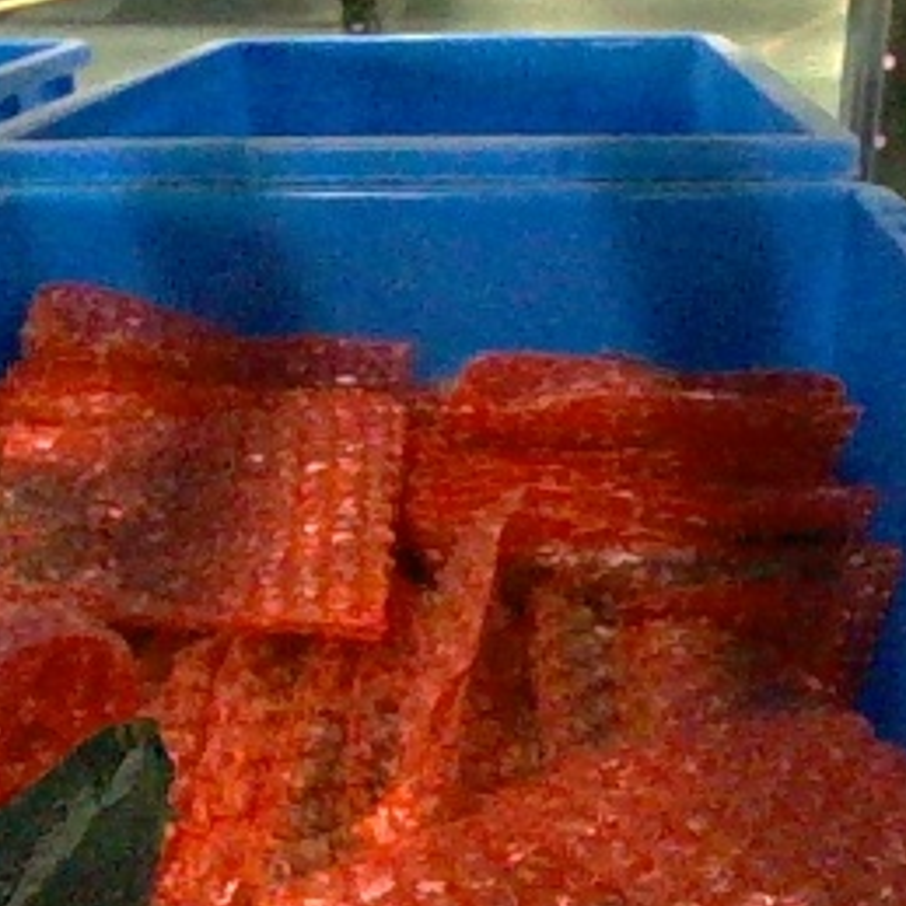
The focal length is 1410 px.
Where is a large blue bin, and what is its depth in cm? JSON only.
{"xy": [264, 110], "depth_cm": 94.7}
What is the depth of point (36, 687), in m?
0.33
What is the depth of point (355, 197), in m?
0.52
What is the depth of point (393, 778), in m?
0.31
